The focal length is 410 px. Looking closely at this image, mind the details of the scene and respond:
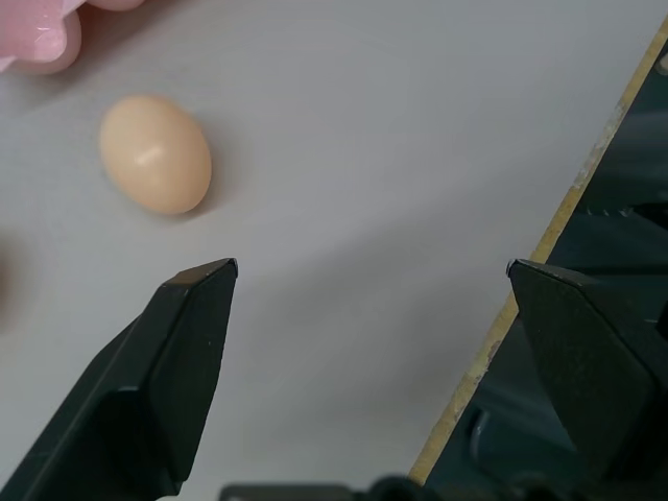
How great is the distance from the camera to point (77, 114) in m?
0.18

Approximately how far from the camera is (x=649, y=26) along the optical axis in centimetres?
19.9

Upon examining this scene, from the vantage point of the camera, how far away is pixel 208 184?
0.539 feet

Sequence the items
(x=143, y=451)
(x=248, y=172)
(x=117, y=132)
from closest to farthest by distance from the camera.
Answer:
(x=143, y=451)
(x=117, y=132)
(x=248, y=172)

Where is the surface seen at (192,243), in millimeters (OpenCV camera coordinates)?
(-58, -3, 167)

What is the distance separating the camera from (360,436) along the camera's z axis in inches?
5.94

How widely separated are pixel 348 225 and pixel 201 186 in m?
0.06

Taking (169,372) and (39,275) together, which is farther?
(39,275)

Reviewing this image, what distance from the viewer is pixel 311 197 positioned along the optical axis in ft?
0.57

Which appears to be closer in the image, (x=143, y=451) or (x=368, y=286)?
(x=143, y=451)

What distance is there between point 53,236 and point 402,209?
0.15 m

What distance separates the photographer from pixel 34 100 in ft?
0.61

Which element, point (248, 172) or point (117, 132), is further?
point (248, 172)

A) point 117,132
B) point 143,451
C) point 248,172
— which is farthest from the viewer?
point 248,172

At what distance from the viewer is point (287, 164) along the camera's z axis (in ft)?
0.58

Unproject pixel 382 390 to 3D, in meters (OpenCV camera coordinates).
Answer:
(0.018, 0.053, 0.155)

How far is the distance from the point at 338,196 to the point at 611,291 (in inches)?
4.50

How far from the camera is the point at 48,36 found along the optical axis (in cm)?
17.4

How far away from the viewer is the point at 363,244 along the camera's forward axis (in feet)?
0.55

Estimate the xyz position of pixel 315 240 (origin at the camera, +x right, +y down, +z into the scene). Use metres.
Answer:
(-0.008, -0.005, 0.169)

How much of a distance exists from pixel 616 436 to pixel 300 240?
0.406 ft

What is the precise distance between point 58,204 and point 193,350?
14.1 cm
